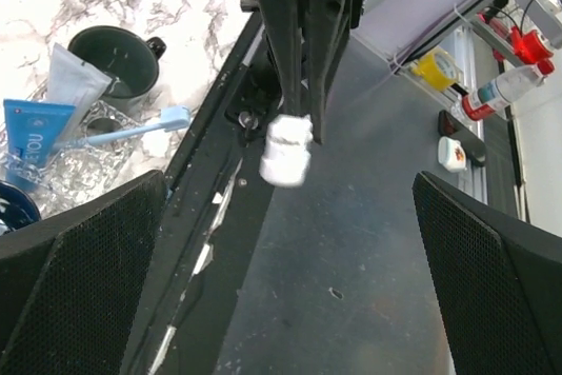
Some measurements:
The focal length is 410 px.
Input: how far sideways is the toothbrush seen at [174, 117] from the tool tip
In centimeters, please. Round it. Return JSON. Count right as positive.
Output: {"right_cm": -12}
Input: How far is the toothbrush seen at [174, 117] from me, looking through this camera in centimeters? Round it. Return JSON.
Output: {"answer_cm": 40}
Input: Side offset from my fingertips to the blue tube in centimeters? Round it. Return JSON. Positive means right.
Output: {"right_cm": -21}
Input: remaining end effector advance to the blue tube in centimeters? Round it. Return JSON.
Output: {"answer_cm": 12}
